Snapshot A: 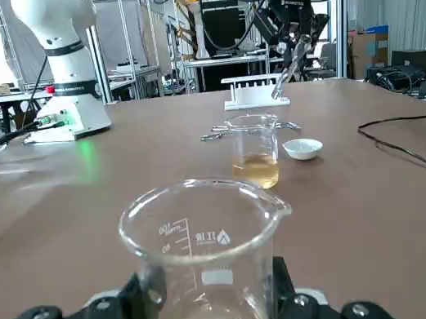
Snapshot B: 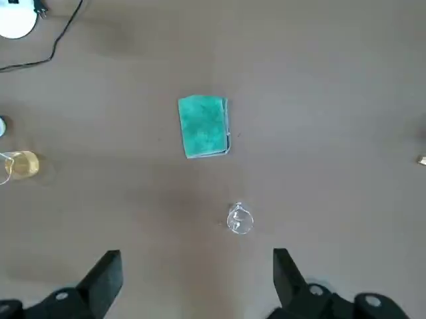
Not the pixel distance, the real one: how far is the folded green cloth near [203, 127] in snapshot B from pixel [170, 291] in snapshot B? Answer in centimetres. 45.3
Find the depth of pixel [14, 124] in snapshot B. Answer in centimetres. 68.3
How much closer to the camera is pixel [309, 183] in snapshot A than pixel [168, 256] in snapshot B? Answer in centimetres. 23.1
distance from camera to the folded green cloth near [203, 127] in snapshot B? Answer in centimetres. 62.7
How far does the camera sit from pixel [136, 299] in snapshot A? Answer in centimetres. 11.7
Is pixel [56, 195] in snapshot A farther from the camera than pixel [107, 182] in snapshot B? No
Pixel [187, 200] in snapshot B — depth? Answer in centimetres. 66.7
